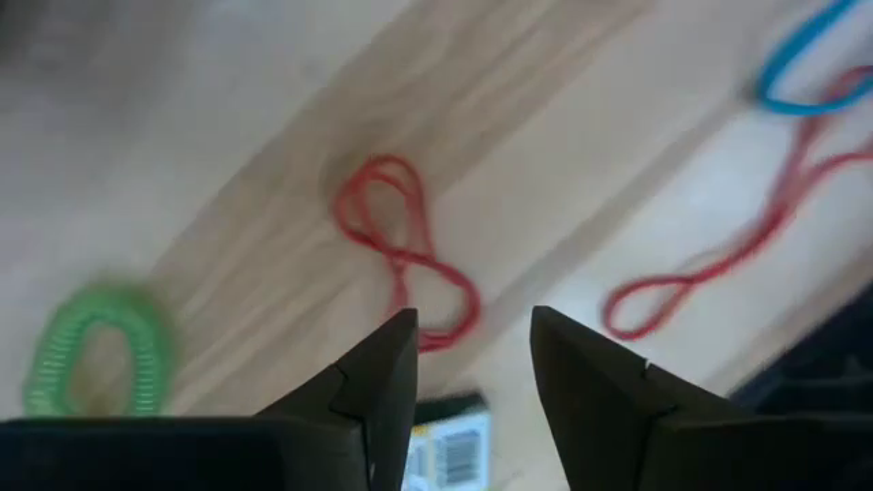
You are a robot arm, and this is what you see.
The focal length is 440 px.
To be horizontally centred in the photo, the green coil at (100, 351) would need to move right.
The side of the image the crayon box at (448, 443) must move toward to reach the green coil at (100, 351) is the left.
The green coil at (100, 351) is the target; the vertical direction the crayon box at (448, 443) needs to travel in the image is up.
